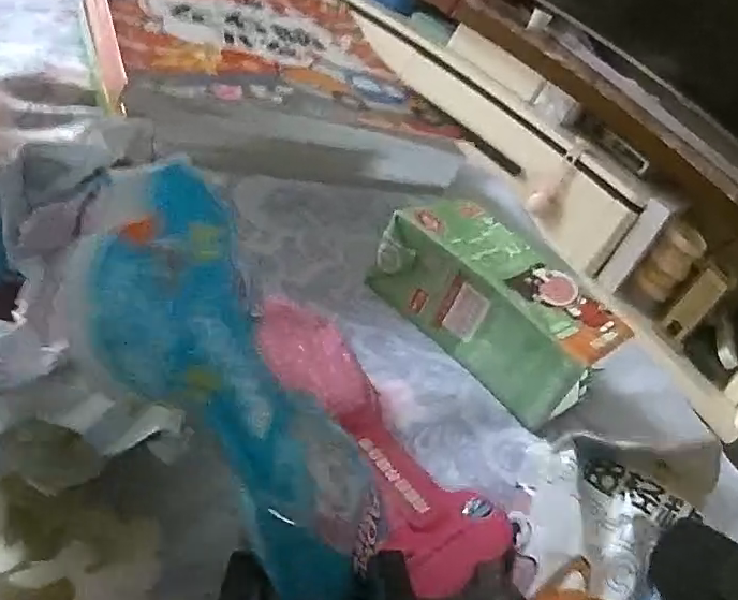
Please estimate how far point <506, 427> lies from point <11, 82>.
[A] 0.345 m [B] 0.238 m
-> B
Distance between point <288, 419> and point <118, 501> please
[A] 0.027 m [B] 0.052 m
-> B
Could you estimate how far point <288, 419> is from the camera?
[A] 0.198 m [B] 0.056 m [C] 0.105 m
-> C
